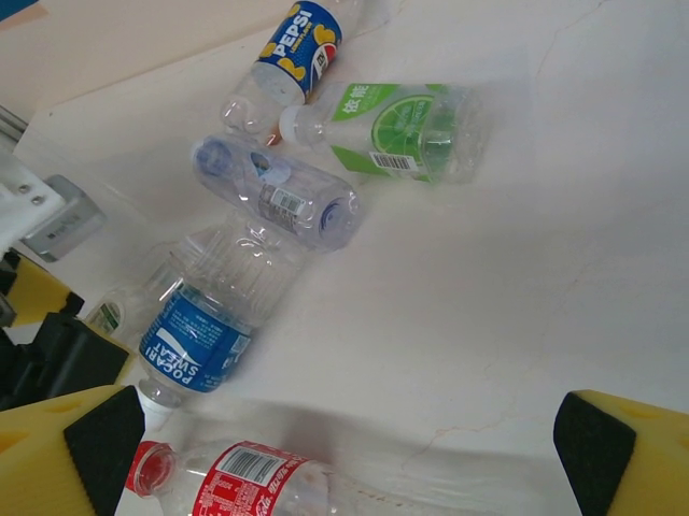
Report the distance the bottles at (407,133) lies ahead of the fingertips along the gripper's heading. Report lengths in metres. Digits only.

0.212

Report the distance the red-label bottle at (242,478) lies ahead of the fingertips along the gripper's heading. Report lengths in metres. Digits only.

0.071

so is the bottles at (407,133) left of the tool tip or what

No

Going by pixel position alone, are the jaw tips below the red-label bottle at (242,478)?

No

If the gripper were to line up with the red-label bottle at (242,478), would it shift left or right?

left

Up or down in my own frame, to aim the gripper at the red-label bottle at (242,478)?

down

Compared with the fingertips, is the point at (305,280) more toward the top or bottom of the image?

Top

